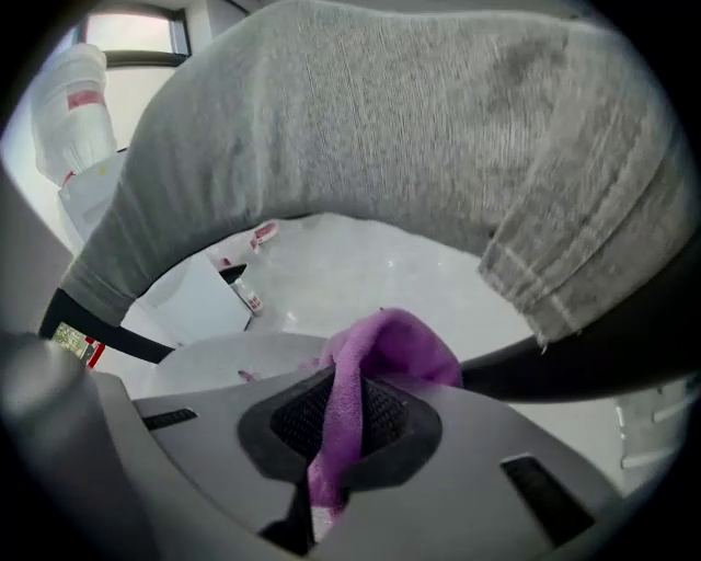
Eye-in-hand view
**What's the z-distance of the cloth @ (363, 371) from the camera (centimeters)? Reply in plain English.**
The scene depth at the cloth @ (363, 371) is 9.8 centimeters.

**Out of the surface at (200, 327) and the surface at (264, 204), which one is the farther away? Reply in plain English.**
Of the surface at (200, 327) and the surface at (264, 204), the camera is farther from the surface at (200, 327).

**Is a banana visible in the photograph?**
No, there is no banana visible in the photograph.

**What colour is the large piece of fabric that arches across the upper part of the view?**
The large piece of fabric is grey.

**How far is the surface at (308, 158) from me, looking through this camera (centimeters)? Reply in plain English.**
The distance between the lens and the surface at (308, 158) is 10.8 centimeters.

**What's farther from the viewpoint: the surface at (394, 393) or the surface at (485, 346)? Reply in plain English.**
Of the surface at (394, 393) and the surface at (485, 346), the camera is farther from the surface at (485, 346).

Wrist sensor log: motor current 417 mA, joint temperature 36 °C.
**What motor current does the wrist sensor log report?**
417 mA

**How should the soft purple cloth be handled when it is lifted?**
It should be gripped firmly by a gathered fold so that it does not slip.

